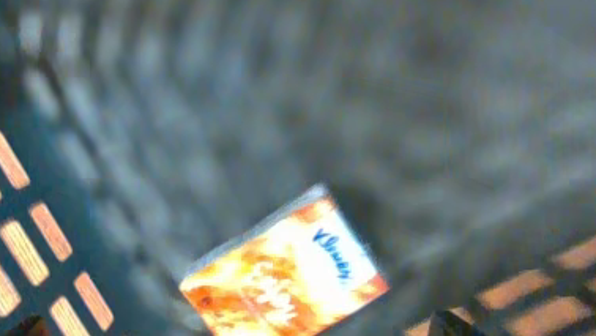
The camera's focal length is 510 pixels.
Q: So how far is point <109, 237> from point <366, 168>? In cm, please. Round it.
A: 13 centimeters.
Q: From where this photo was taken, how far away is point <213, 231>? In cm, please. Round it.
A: 24 centimeters.
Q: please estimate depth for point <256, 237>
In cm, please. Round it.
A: 22 centimeters.
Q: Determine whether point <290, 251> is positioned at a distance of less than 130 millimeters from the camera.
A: No.
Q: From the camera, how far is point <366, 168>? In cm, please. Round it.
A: 24 centimeters.
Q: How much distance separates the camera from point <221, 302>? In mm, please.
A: 219 millimeters.
